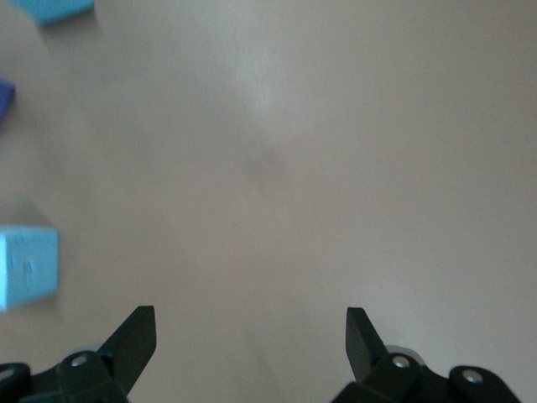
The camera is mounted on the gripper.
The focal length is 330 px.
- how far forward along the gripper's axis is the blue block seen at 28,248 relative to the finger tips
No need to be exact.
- 5 inches
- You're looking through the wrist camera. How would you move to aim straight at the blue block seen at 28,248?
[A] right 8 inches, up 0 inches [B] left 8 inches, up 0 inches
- B
